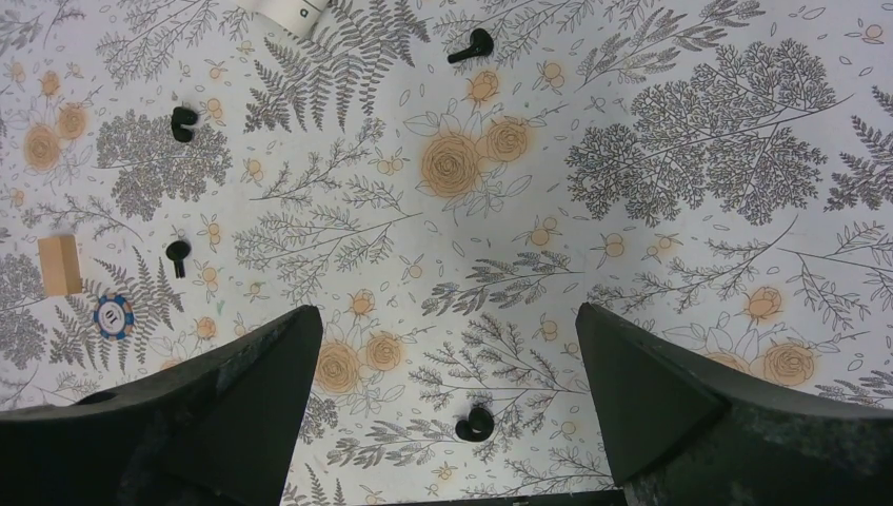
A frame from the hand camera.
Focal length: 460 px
Determine whether the earbud at x=481, y=41 or the blue-and-white poker chip is closer to the gripper's fingertip.
A) the blue-and-white poker chip
B) the earbud
Answer: B
In this picture, the small tan wooden block is left of the gripper or right?
A) right
B) left
Answer: B
What's the distance from my viewpoint to the small tan wooden block?
A) 72.0 centimeters
B) 136.3 centimeters
C) 38.0 centimeters
D) 20.0 centimeters
Answer: C
